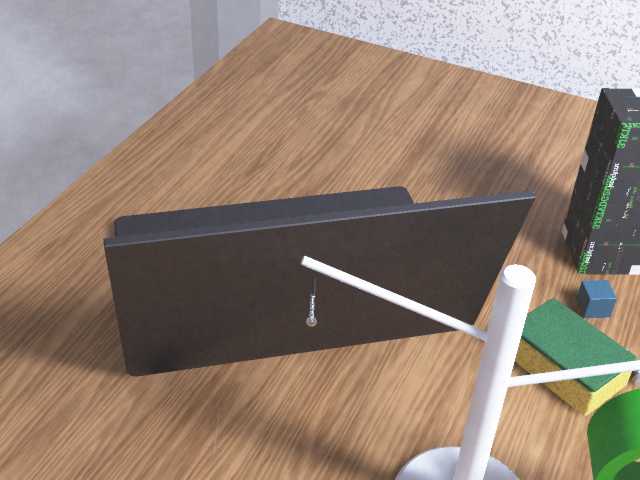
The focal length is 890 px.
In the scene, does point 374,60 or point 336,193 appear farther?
point 374,60

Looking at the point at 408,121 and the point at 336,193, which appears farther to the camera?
the point at 408,121

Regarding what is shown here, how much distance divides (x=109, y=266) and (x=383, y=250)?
0.727 ft

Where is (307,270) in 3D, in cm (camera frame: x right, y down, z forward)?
(-1.0, 2.5, 73.7)

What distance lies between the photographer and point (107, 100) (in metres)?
2.448

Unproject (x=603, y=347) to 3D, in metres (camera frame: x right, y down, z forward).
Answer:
(0.264, 0.100, 0.828)

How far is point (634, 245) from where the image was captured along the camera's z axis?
3.085ft

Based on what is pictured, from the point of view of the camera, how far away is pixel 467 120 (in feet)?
3.921

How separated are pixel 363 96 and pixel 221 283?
0.576m

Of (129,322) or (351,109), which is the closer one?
(129,322)

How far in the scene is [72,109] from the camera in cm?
240.6

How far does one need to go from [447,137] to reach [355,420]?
1.594 feet

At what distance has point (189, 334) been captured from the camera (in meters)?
0.785

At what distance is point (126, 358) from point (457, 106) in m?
0.629

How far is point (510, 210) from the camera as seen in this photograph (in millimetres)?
725

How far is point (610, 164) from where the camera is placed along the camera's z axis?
874 millimetres

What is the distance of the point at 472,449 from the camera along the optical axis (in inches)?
26.08
